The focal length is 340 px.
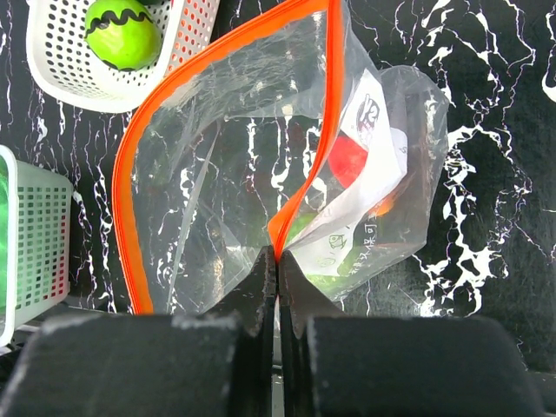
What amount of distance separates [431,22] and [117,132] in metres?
0.415

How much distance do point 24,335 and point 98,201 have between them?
0.939ft

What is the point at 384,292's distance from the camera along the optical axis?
338mm

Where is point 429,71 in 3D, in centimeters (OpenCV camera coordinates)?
(13.8, -13.1, 31.5)

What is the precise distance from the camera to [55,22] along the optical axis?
17.17 inches

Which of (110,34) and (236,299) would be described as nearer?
(236,299)

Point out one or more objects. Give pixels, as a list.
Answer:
- stiffer red-orange zip strip [136, 243]

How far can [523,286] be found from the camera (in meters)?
0.290

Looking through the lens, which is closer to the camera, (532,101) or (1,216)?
(532,101)

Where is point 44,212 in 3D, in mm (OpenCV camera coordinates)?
(-331, 0, 471)

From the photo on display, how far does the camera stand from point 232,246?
0.410 metres

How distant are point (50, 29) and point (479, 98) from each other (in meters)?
0.512

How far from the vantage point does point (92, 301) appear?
516 mm

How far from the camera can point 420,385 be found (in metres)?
0.030

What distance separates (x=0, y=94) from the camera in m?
0.601

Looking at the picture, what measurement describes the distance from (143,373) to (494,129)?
343mm

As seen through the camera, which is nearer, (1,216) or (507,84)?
(507,84)

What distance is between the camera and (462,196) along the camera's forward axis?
30.7 centimetres
